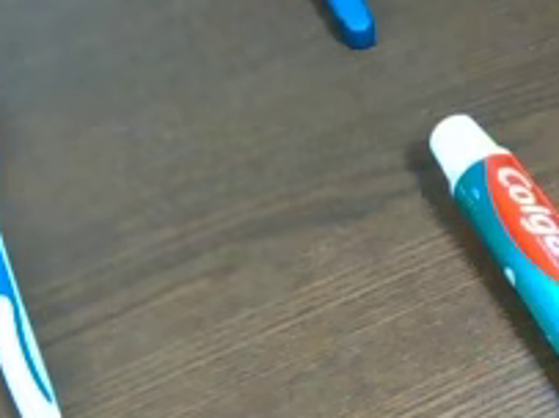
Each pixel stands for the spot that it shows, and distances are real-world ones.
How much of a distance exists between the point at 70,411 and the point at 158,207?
0.242 ft

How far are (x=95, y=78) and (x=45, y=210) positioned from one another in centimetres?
6.5

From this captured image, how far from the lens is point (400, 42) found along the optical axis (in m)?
0.333

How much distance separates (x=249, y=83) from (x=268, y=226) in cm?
7.0

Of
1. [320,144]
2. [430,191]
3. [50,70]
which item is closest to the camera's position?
[430,191]

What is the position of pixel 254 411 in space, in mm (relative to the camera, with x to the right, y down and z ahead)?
(-6, 54, 242)

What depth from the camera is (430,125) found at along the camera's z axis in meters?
0.301

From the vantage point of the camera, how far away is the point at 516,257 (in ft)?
0.778

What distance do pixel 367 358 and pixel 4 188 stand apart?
14.5 cm

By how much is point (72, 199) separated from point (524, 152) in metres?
0.148

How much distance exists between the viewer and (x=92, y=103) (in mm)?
343

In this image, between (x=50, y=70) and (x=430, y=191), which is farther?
(x=50, y=70)

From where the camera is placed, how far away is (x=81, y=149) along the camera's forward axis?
0.327m

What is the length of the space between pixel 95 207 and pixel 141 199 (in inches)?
0.59

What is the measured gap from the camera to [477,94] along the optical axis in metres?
0.305

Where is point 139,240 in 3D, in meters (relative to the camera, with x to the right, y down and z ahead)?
(-0.042, 0.010, 0.293)

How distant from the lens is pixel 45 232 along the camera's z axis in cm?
30.4

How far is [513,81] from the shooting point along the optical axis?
0.306 metres

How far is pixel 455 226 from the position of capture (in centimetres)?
26.9

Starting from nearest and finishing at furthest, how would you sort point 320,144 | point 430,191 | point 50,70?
point 430,191
point 320,144
point 50,70

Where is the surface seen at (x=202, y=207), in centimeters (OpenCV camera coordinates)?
(-2.3, 0.0, 29.7)

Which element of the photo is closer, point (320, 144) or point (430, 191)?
point (430, 191)
